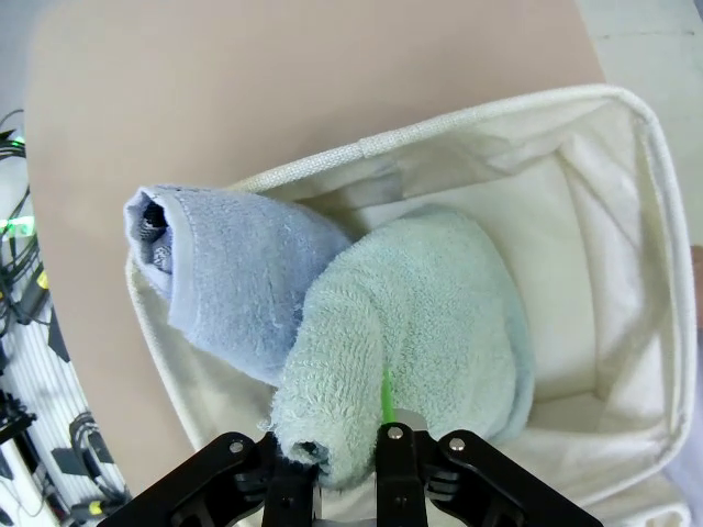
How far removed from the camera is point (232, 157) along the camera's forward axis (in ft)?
1.014

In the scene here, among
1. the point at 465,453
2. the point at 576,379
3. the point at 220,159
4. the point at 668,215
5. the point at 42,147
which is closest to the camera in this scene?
the point at 465,453

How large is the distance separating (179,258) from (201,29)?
0.295 meters

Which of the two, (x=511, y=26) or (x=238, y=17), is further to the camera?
(x=238, y=17)

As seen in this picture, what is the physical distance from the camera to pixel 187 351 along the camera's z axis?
0.679ft

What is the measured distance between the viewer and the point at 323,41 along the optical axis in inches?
11.04

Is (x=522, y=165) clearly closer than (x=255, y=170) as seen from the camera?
Yes

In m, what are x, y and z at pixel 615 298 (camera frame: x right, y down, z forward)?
(0.190, 0.019, 0.244)

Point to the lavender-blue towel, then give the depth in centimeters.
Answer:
(232, 280), 13.4 centimeters

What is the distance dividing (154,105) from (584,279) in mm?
395

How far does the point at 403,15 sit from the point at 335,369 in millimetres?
281

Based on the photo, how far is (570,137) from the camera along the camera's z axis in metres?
0.205

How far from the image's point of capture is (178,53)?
304 mm

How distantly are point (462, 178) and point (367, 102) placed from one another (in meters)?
0.093

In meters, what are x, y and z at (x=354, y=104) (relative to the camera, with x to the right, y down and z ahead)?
(0.002, -0.126, 0.284)

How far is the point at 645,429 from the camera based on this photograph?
0.613ft

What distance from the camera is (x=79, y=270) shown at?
0.363 m

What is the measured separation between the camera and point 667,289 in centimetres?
17.7

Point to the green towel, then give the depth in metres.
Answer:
(439, 318), 0.156 metres
